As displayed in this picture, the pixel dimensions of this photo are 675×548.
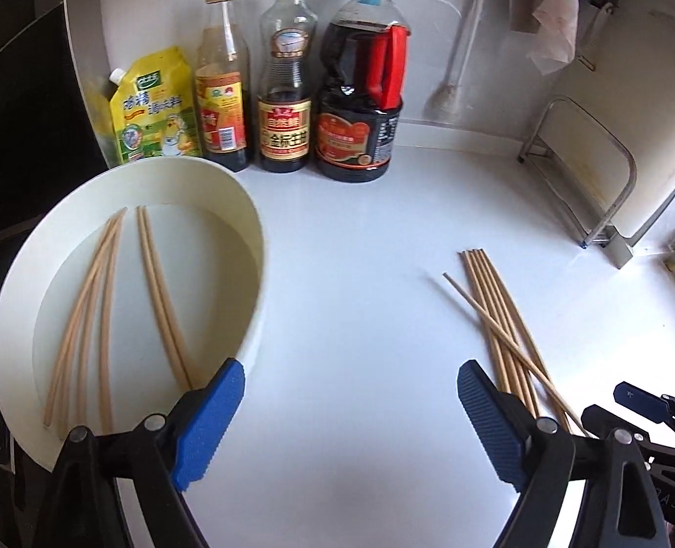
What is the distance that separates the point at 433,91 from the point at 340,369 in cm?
39.4

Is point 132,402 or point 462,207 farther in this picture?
point 462,207

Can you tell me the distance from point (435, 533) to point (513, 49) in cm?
58.0

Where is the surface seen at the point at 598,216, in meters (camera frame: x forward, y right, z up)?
(0.354, 0.429, 0.100)

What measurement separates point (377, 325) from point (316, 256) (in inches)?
3.58

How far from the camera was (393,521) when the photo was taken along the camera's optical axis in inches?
6.32

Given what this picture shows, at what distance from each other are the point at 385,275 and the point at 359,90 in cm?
19.8

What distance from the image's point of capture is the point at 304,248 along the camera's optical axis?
29.7 cm

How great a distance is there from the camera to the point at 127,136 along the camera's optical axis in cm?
29.8

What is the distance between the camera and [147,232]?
0.849ft

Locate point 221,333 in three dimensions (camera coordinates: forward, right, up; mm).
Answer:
(214, -88, -44)

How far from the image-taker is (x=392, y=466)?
187 mm

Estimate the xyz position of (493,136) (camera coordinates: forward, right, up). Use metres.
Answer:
(0.427, 0.264, 0.238)

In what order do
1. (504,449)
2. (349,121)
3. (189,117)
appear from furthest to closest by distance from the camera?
(189,117), (349,121), (504,449)

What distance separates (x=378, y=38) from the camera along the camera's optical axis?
0.739 feet

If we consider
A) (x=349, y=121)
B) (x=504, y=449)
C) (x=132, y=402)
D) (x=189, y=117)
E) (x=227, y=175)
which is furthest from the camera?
(x=189, y=117)

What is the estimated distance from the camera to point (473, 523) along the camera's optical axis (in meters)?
0.156

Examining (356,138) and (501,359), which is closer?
(501,359)

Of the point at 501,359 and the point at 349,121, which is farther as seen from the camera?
the point at 349,121

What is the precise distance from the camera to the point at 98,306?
0.694 ft

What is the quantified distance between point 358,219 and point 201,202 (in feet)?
0.551

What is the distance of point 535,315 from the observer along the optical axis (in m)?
0.274

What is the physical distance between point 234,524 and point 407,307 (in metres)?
0.234
